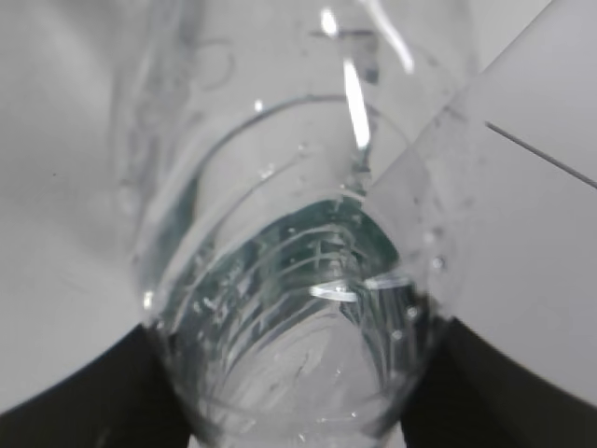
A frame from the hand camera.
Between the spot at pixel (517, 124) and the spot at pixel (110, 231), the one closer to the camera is the spot at pixel (110, 231).
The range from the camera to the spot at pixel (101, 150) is 8.8in.
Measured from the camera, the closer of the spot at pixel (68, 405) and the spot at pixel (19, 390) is the spot at pixel (68, 405).
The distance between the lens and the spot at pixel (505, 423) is 2.4in.
